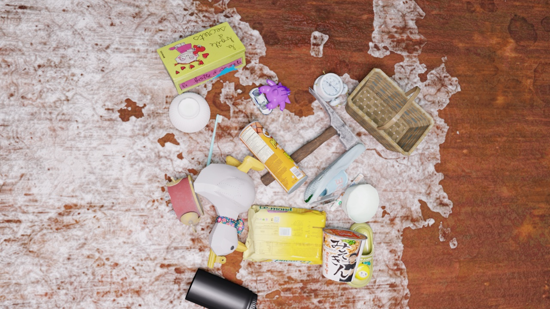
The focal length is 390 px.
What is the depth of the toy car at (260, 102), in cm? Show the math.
Edges: (253, 88), (268, 114)
True span parallel to the image plane ≈ 8.9 cm
Span in the image = √((268 - 253)² + (114 - 88)²) = 30 px
Distance = focal length · true span / span in the image = 390 · 8.9 / 30 = 115.7 cm
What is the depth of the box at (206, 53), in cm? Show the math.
Edges: (167, 71), (240, 40)
True span parallel to the image plane ≈ 22.5 cm
Span in the image = √((240 - 167)² + (71 - 40)²) = 79 px
Distance = focal length · true span / span in the image = 390 · 22.5 / 79 = 111.1 cm
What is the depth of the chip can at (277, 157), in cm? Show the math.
Edges: (245, 126), (298, 187)
True span parallel to the image plane ≈ 22.6 cm
Span in the image = √((298 - 245)² + (187 - 126)²) = 81 px
Distance = focal length · true span / span in the image = 390 · 22.6 / 81 = 108.8 cm
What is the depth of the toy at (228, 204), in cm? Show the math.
Edges: (252, 157), (216, 255)
True span parallel to the image plane ≈ 27.8 cm
Span in the image = √((252 - 216)² + (255 - 157)²) = 104 px
Distance = focal length · true span / span in the image = 390 · 27.8 / 104 = 104.2 cm
